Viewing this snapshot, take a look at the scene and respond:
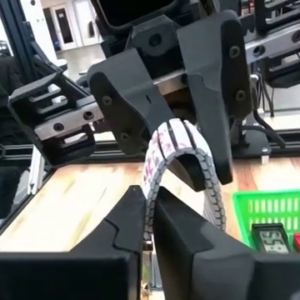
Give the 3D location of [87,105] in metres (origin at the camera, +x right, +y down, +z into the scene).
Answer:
(-0.038, -0.027, 0.162)

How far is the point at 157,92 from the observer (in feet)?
0.416

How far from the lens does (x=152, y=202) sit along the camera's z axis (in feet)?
0.301

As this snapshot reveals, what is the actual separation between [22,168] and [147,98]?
0.599m

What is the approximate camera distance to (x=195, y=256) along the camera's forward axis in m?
0.059

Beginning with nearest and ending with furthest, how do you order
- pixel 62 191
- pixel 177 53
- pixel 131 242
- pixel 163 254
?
pixel 131 242
pixel 163 254
pixel 177 53
pixel 62 191

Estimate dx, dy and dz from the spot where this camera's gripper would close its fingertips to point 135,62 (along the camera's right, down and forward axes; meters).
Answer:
(-0.006, -0.062, 0.024)

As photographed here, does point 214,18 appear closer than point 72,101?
Yes

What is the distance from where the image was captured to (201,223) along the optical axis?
0.243 ft

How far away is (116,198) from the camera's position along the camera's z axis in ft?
1.513

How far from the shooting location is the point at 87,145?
0.181 meters

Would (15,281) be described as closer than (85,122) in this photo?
Yes

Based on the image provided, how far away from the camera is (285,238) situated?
1.046 feet

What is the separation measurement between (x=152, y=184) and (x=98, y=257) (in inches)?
2.31

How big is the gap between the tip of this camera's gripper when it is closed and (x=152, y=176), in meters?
0.019

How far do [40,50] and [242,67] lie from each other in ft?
1.503

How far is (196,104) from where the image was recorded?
11.6cm

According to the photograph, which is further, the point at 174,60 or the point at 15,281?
the point at 174,60

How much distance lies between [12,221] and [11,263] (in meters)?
0.475

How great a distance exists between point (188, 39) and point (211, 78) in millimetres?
25

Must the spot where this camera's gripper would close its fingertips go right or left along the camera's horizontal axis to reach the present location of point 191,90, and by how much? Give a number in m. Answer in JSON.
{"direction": "right", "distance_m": 0.019}

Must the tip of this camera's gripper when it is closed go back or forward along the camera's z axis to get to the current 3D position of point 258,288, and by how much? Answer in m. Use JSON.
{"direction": "back", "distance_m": 0.071}

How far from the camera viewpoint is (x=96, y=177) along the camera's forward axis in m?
0.525

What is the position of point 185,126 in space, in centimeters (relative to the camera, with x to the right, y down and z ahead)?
(1.2, -0.9, 9.9)

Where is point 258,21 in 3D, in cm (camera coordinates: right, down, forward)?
(5.8, -7.0, 15.2)

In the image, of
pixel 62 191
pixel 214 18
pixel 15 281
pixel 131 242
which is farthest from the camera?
pixel 62 191

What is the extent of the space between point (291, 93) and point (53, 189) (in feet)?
9.932
